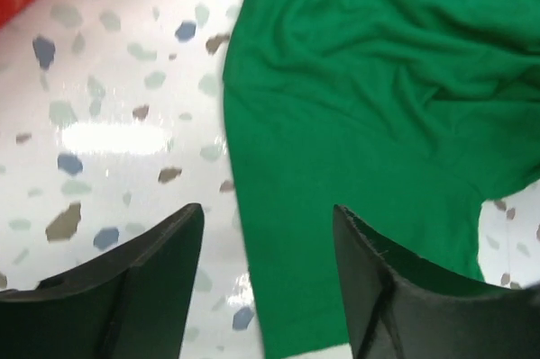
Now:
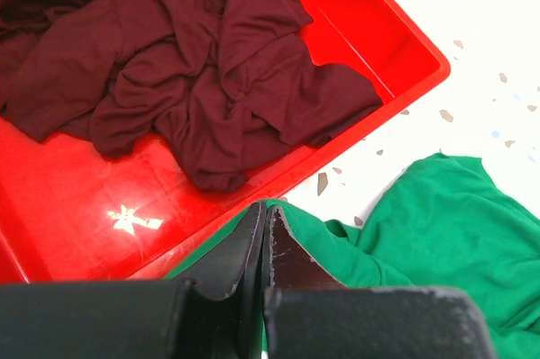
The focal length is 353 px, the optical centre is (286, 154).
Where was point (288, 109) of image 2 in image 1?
out of view
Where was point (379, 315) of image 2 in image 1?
on the gripper
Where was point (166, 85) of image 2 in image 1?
out of view
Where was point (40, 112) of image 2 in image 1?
out of view
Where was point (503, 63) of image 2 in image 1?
out of view
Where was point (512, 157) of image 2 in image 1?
out of view
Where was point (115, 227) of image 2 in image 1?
out of view
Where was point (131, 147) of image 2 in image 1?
out of view
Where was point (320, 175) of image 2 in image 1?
out of view
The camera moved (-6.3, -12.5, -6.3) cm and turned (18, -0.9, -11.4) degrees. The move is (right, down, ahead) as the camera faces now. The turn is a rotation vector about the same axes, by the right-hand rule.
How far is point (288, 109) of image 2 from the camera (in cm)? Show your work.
Same point in image 1: out of view, so can't triangulate
Depth ≈ 35.7 cm
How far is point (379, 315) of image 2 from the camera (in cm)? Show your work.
Same point in image 1: it moves with the camera, so can't triangulate
Depth ≈ 3.2 cm
